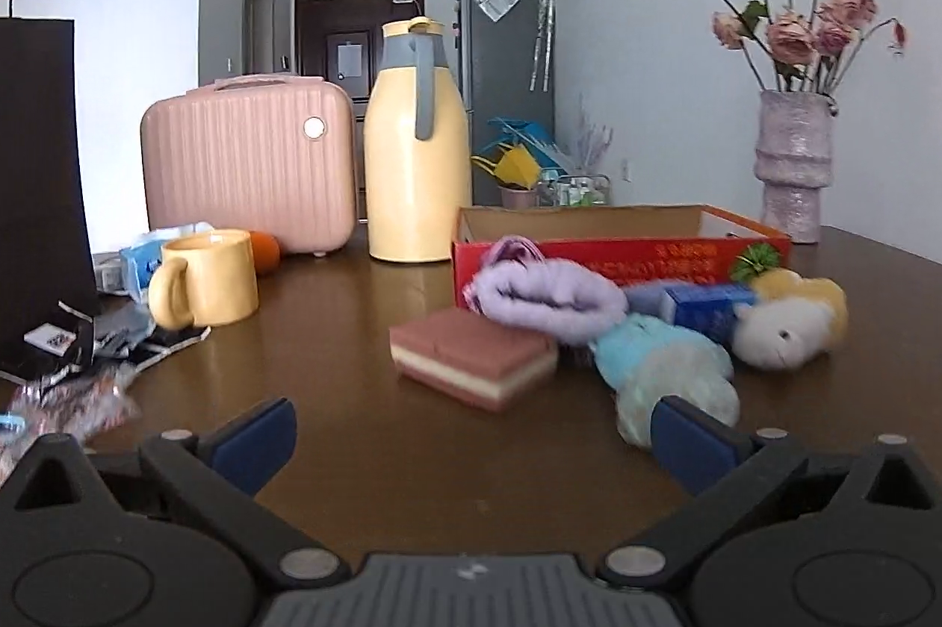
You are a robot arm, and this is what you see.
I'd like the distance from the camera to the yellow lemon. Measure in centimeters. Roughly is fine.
I can't see the yellow lemon here.

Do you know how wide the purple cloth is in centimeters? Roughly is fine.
5 cm

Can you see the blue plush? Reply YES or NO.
YES

